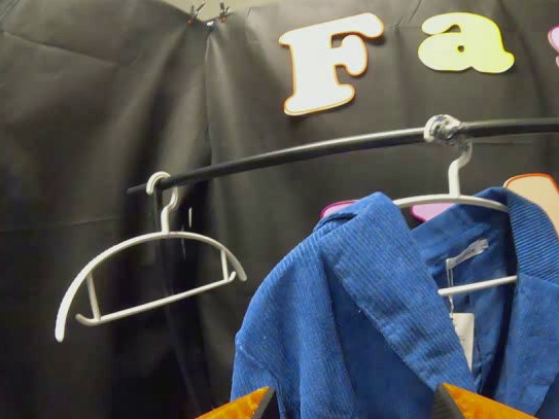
Tell me whether the spot at pixel (480, 315) is closer to the camera than the spot at pixel (391, 45). (Y/N)
=> Y
Distance of the spot at pixel (294, 337) from the lens? Use inches.
=> The camera is 8in from the spot at pixel (294, 337).
The spot at pixel (275, 179) — depth? Use inches.
=> Estimated at 29in.
Work out how far the spot at pixel (226, 351) is from the camera's viewpoint. Use inches.
=> Looks like 28in.
Work out how far the spot at pixel (529, 67) is from the camera's viewpoint. Use inches.
=> Looks like 22in.
What's the range from the camera to the spot at pixel (216, 260)? Use inches.
=> 28in, roughly.
